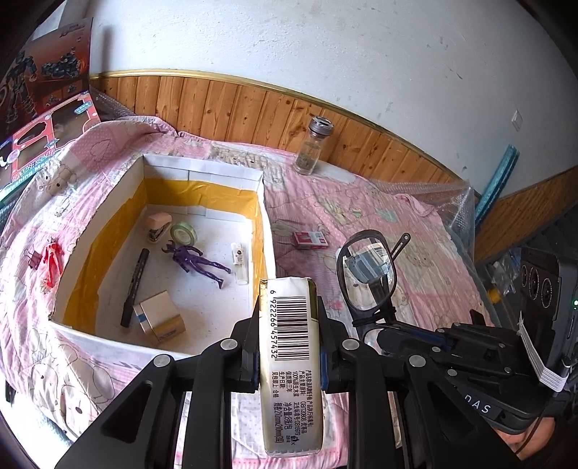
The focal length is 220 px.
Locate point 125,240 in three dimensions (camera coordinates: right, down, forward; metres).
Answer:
(-0.262, -0.006, 0.286)

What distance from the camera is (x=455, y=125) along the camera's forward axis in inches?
23.54

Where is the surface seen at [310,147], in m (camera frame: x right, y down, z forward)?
(0.067, -0.292, 0.620)

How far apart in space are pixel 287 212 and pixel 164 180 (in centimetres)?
27.8

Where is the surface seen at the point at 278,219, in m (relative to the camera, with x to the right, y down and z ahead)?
(-0.022, -0.054, 0.480)

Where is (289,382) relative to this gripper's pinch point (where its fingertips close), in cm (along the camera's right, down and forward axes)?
(0.1, 1.5, -6.1)

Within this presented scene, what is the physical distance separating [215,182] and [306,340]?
13.60 inches

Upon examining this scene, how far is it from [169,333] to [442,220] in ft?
3.535

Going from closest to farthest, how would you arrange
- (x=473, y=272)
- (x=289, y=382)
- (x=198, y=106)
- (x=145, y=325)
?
1. (x=289, y=382)
2. (x=145, y=325)
3. (x=198, y=106)
4. (x=473, y=272)

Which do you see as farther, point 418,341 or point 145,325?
point 145,325

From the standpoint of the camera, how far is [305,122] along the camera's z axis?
0.640 meters

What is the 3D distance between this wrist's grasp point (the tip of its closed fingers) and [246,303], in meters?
0.208

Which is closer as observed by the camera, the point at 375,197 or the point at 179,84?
the point at 179,84

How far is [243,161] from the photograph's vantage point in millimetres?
618

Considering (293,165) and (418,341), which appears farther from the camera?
(293,165)

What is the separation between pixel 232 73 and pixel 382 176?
2.154ft

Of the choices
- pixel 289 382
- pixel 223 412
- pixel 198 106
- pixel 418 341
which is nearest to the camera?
pixel 223 412

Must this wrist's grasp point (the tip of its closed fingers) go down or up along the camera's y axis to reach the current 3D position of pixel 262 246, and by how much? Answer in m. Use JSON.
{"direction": "up", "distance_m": 0.033}

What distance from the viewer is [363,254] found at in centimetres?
18.1

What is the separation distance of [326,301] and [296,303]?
303 millimetres

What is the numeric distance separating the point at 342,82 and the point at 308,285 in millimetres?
712

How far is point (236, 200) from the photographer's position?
0.395 metres

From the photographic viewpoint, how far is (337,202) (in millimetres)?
624

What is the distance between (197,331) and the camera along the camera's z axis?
265 millimetres

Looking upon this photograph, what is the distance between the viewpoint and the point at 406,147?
0.691m

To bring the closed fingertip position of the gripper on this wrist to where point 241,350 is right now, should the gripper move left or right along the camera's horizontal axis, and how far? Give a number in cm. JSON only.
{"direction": "left", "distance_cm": 1.8}

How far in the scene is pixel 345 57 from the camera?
0.478 metres
